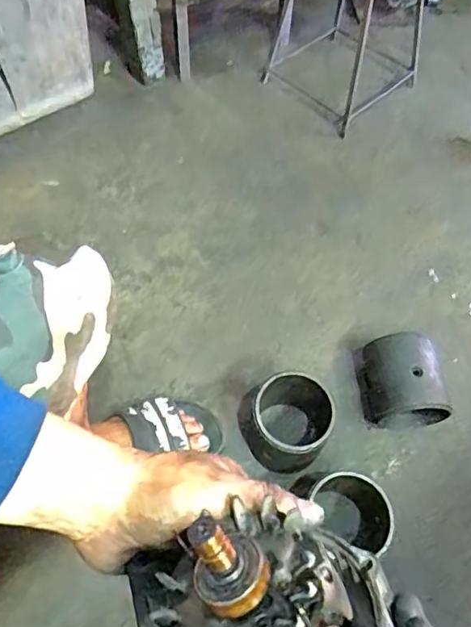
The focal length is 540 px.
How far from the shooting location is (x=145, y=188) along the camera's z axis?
3.504 feet

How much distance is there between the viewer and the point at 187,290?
0.964 meters

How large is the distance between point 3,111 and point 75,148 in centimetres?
16.5

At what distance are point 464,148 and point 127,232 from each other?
74.3 cm

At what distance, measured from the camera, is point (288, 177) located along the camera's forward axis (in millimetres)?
1089

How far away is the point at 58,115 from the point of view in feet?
3.802

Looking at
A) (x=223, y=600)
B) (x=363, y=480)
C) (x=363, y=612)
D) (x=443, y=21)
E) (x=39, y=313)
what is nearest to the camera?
(x=223, y=600)

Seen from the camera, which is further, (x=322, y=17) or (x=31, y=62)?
(x=322, y=17)

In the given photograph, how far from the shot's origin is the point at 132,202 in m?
1.061

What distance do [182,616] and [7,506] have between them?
0.112 meters

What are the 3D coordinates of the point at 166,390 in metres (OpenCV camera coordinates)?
(-0.109, 0.119, 0.876)

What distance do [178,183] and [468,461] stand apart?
712mm

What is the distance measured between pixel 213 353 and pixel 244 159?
43.6 cm

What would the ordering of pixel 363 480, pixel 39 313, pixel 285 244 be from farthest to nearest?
pixel 285 244 → pixel 363 480 → pixel 39 313

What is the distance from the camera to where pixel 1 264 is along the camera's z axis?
373 mm

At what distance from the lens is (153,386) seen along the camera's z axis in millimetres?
879

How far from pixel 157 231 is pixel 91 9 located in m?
0.578

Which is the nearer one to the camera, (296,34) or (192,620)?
(192,620)

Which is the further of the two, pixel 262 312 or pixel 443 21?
pixel 443 21

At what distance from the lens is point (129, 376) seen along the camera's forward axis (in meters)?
0.884

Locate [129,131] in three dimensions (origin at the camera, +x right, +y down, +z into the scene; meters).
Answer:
(-0.224, -0.385, 1.125)

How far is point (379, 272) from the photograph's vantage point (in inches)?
39.62

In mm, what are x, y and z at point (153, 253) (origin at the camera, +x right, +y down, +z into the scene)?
(-152, -112, 1000)
